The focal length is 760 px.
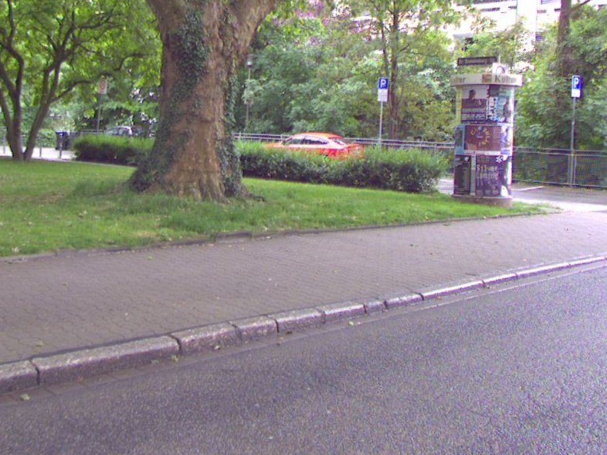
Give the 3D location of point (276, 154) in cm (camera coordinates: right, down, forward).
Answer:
(-88, -219, 2376)

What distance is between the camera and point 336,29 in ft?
116

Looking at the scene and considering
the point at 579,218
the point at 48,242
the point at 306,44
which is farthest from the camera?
the point at 306,44

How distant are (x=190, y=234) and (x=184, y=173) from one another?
2.44 metres

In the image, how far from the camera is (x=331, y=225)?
11825 millimetres

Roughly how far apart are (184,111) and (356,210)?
3.27 m

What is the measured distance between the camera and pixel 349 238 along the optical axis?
11.0 meters

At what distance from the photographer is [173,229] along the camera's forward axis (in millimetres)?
9742

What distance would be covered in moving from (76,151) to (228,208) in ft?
63.7

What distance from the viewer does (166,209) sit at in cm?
1096

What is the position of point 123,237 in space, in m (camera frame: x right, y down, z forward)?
(-2.18, 0.13, 9.02)

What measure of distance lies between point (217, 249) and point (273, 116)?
87.4ft

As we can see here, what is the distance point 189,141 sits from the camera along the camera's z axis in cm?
1203

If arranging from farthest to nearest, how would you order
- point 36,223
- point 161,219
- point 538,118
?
point 538,118, point 161,219, point 36,223

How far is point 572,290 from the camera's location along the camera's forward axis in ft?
29.5

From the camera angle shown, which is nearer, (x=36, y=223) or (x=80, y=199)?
(x=36, y=223)

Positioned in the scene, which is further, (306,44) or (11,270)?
(306,44)

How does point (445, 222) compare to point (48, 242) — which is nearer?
point (48, 242)

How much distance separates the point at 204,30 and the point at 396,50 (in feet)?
66.2

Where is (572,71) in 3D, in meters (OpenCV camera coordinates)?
(8.91, -5.12, 27.11)

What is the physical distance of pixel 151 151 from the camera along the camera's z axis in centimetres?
1220

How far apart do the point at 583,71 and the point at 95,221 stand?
2185 centimetres

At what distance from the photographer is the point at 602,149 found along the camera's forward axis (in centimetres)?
2646
